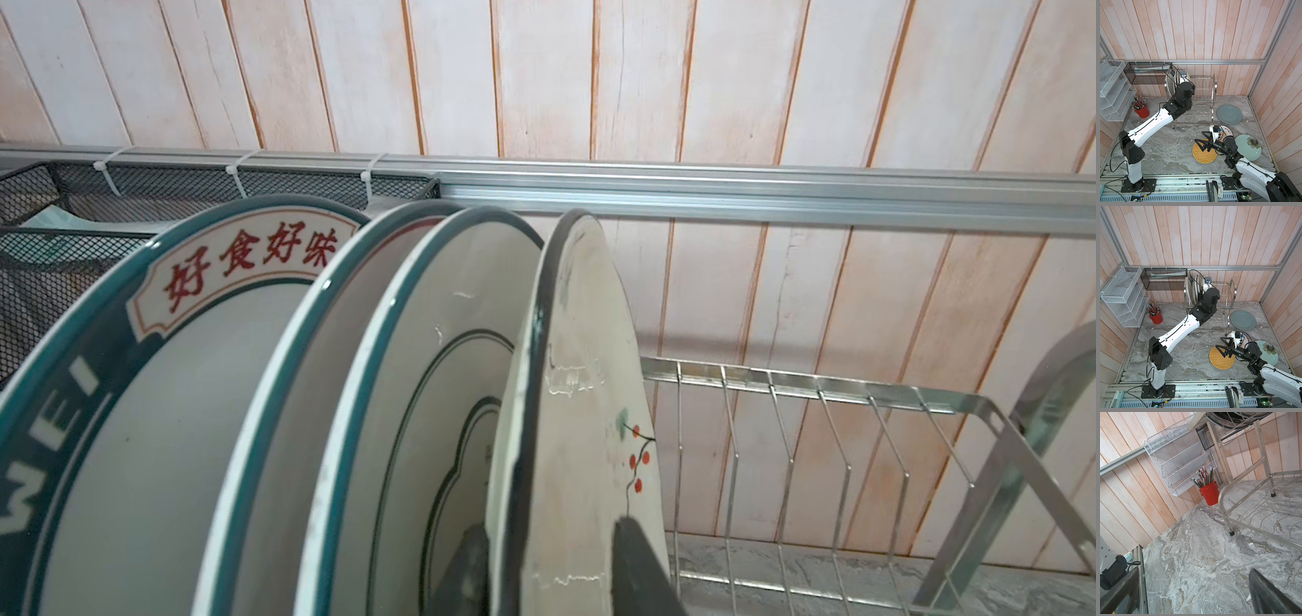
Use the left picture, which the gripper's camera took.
To get my fingers lined up with the dark lettered-rim plate at x=73, y=418, which way and how far do I move sideways (cm)? A rough figure will do. Digits only. Use signs: + is right.
Answer:
-10
Question for the scene: gripper goes 1.4 centimeters ahead in its facing direction — is the dark lettered-rim plate at x=73, y=418 still beyond it? (Y/N)
Answer:
Y
